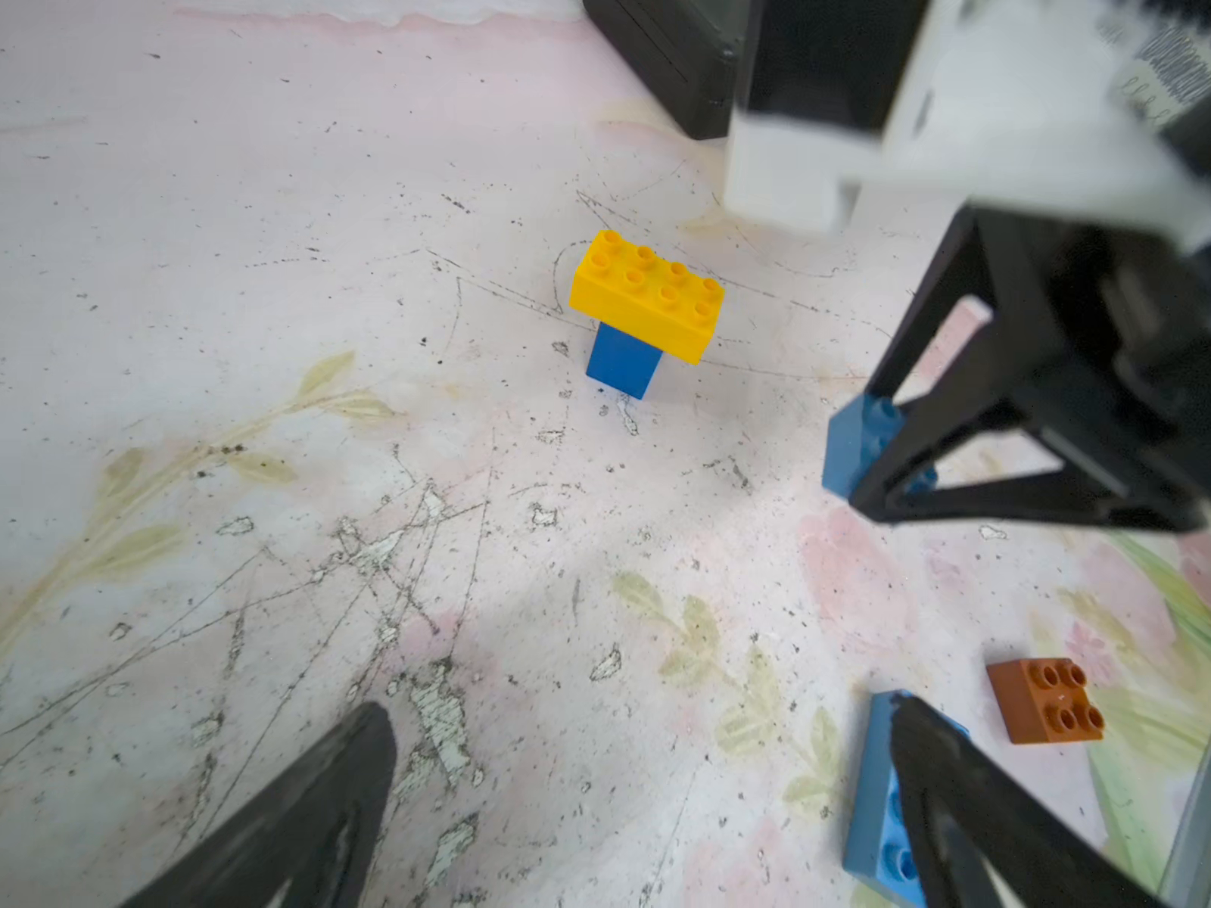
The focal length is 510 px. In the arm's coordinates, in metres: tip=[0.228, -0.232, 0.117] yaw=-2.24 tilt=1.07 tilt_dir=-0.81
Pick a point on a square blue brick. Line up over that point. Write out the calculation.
Square blue brick: at (623, 357)
Where the gripper would land: (565, 764)
Gap right in the picture ≈ 0.012 m
Gap up in the picture ≈ 0.157 m
Picture right, in the arm's axes = (cos(yaw), sin(yaw)) = (cos(-2.24), sin(-2.24)) = (-0.620, -0.784)
Picture up, in the arm's axes = (-sin(yaw), cos(yaw)) = (0.784, -0.620)
Move = gap right · picture right + gap up · picture up = 0.012 · (-0.620, -0.784) + 0.157 · (0.784, -0.620) = (0.116, -0.107) m
New position = tip + move = (0.228, -0.232) + (0.116, -0.107) = (0.344, -0.339) m
Distance to move = √(0.116² + (-0.107)²) = 0.158 m
Lined up to begin with (within 0.02 m)? 0.158 ≥ 0.02, so no
